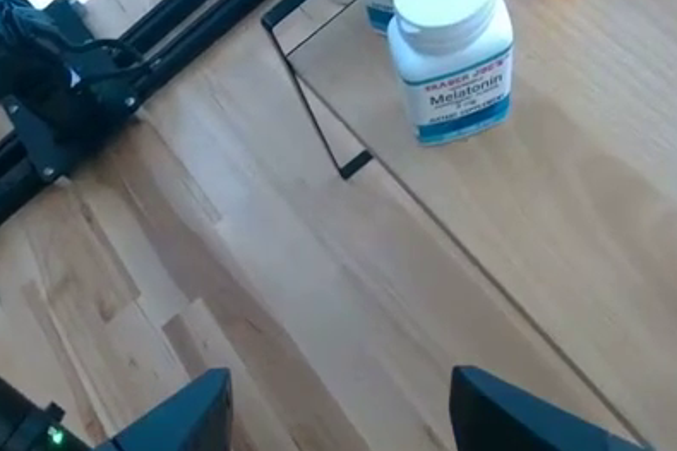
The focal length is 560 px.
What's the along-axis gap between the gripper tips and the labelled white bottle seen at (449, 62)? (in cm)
About 15.5 cm
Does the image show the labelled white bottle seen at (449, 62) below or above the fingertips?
Above
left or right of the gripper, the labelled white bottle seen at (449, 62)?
Right
